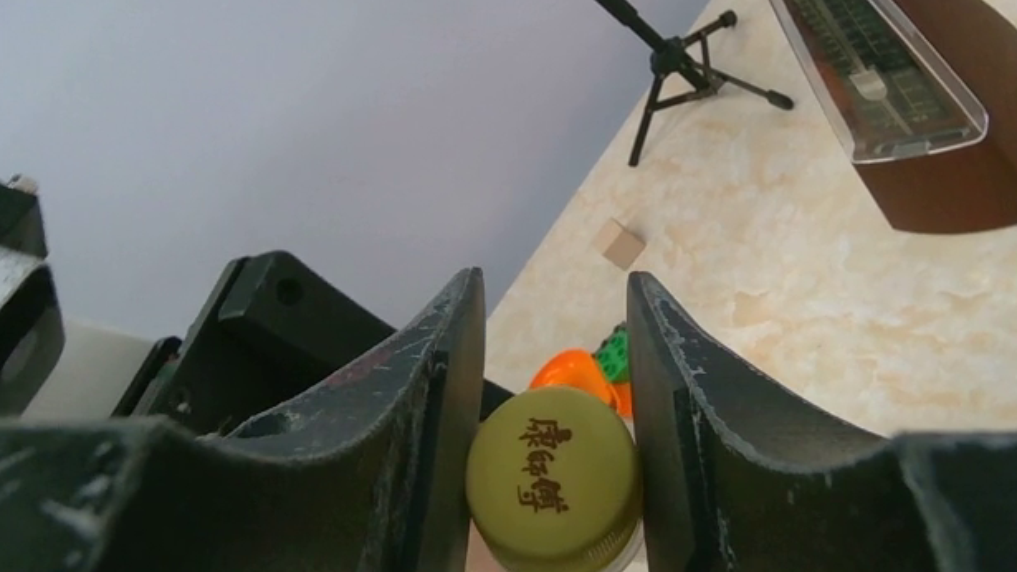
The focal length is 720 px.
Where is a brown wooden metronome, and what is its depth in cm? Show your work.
Pixel: (936, 86)
Edges: (825, 110), (1003, 17)
Size in the image = √((1003 - 825)² + (110 - 17)²) = 201 px
Physical size ≈ 10.7 cm
Depth = focal length · physical size / size in the image = 720 · 10.7 / 201 = 38.3 cm
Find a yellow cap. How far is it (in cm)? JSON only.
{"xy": [551, 462], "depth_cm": 11.5}
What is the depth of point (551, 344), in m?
0.659
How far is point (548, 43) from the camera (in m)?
0.809
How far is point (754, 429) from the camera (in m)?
0.073
